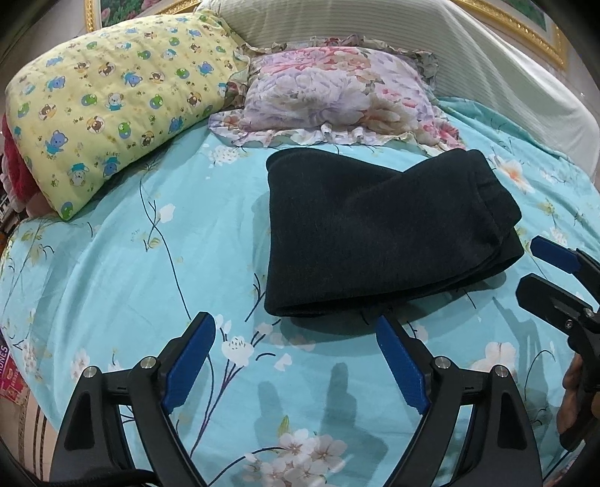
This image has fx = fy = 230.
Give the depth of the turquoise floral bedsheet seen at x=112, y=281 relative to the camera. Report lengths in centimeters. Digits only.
18.8
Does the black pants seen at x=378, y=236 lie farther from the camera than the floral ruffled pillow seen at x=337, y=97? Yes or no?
No.
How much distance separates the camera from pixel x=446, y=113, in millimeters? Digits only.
361
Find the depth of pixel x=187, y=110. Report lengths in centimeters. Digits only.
31.5
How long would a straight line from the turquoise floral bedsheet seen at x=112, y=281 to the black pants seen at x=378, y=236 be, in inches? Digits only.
10.1
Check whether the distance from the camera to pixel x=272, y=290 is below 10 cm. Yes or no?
No.
